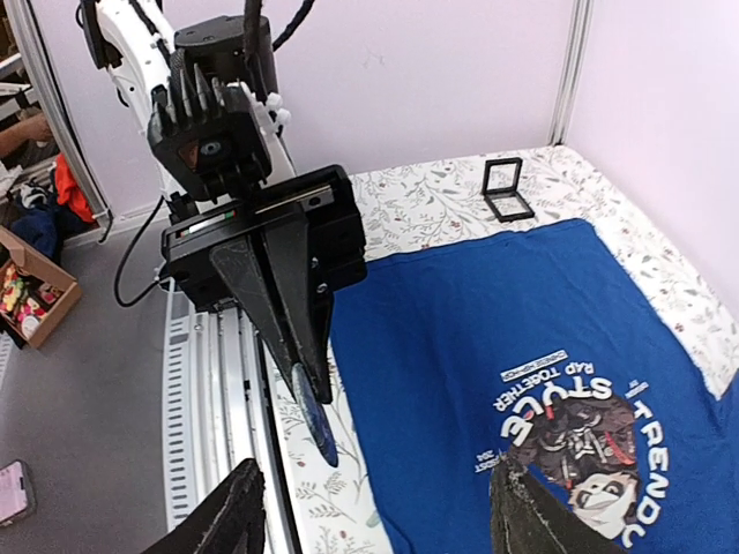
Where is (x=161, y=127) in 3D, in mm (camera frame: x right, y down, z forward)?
(-65, -46, 105)

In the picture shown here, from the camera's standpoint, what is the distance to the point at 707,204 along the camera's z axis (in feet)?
1.632

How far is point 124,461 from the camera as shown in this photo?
1.200 ft

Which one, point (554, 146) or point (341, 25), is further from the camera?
point (554, 146)

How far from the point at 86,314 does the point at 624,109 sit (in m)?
1.047

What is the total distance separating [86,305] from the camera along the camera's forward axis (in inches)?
20.91

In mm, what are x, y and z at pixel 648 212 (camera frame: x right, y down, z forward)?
(548, -122, 640)

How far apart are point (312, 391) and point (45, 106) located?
696 mm

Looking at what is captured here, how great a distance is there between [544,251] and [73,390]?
2.392ft

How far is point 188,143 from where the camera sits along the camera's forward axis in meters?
0.114

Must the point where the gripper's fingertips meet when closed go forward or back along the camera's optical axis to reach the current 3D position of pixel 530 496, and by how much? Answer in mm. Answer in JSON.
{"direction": "back", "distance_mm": 25}

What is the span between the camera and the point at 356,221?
19.9 cm

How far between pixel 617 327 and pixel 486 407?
0.756 ft

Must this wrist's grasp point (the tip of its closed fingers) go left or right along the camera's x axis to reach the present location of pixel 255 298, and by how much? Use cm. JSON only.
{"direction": "left", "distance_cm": 4.9}

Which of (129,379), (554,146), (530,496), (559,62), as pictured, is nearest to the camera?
(530,496)

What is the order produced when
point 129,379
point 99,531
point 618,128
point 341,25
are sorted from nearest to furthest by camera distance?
point 99,531
point 129,379
point 341,25
point 618,128

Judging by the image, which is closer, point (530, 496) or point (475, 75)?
point (530, 496)

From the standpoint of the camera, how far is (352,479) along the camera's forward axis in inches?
14.33

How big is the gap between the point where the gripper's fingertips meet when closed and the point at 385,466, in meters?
0.311

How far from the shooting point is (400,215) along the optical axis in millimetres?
642

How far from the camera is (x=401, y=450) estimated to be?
1.248ft

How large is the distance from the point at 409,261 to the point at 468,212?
155 mm

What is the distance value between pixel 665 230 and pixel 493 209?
0.359 metres

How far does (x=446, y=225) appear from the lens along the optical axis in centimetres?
62.0

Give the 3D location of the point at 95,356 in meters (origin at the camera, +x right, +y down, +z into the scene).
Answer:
(-0.400, 0.118, 0.466)

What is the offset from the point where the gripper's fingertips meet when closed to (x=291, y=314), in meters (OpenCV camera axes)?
(-0.034, -0.036, 0.064)

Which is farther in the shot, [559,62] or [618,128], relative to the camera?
[559,62]
